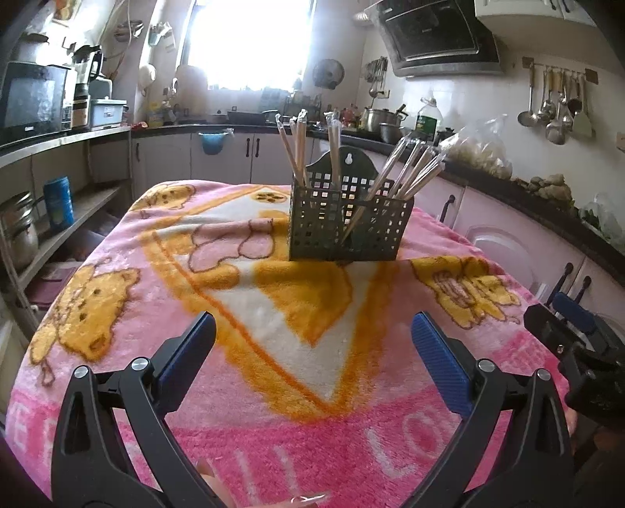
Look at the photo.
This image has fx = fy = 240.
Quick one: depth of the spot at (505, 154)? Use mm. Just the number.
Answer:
509
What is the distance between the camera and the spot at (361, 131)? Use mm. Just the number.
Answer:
1152
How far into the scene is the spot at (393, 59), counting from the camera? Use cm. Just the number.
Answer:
126.4
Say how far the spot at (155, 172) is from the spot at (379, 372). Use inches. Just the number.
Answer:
65.4
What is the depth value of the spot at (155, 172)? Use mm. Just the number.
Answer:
1285
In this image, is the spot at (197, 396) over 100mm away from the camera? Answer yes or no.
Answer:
Yes
